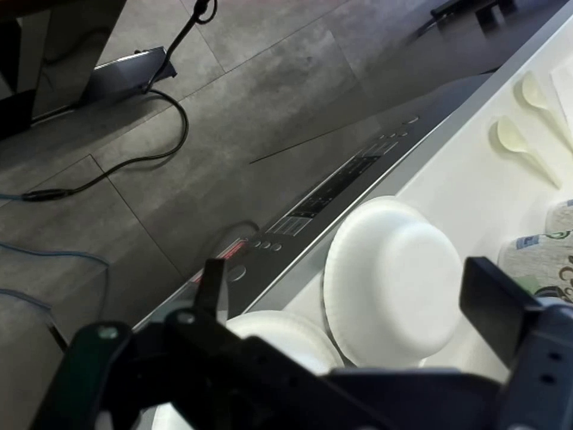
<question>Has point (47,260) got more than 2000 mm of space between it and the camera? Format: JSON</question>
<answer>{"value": false}</answer>
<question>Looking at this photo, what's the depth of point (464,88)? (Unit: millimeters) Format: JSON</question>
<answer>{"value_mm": 553}</answer>
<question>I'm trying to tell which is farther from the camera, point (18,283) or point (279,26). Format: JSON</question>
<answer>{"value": "point (279,26)"}</answer>
